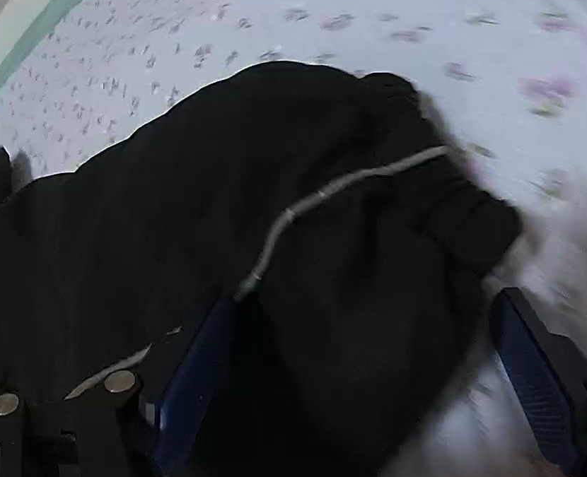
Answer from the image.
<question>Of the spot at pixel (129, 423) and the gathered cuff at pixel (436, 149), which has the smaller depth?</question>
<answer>spot at pixel (129, 423)</answer>
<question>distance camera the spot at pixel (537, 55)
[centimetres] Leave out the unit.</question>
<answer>11.0</answer>
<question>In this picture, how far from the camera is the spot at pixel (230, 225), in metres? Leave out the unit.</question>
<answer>0.139</answer>
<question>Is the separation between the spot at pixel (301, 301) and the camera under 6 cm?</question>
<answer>nope</answer>
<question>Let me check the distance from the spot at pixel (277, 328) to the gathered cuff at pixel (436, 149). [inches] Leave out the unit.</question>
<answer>2.7</answer>
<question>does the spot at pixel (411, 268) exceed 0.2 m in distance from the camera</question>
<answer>nope</answer>
